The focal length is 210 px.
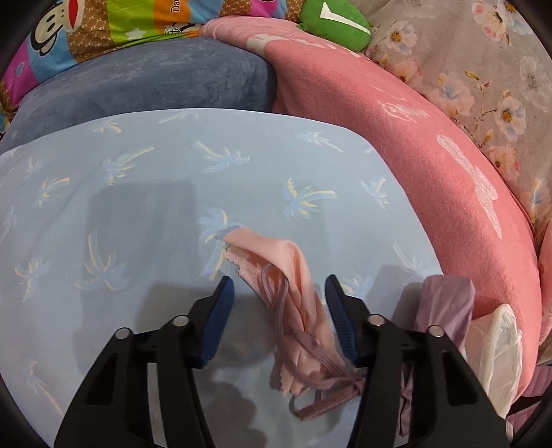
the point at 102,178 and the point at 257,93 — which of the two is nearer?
the point at 102,178

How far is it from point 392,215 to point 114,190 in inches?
10.23

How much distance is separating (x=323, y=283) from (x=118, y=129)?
0.25 m

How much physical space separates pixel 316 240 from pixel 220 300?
0.09 metres

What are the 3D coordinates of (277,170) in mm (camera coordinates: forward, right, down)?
(185, -3, -49)

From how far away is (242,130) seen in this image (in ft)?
0.67

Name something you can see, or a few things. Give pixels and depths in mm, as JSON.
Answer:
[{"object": "pink crumpled cloth", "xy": [293, 276], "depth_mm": 121}, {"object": "pale-blue palm-print sheet", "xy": [138, 207], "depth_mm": 129}]

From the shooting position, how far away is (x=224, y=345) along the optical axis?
0.336ft

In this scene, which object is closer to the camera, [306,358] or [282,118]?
[306,358]

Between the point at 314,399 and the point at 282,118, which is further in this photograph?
the point at 282,118

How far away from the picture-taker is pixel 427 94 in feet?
2.04

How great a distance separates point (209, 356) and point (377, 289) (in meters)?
0.13

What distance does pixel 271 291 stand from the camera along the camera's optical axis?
0.402 feet

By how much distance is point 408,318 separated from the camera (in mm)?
143

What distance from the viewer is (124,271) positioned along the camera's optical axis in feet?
0.34

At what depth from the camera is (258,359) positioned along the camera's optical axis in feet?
0.34

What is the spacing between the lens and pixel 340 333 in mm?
83

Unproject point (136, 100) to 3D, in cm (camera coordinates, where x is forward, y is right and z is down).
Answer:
(26.7, -26.3, -22.8)
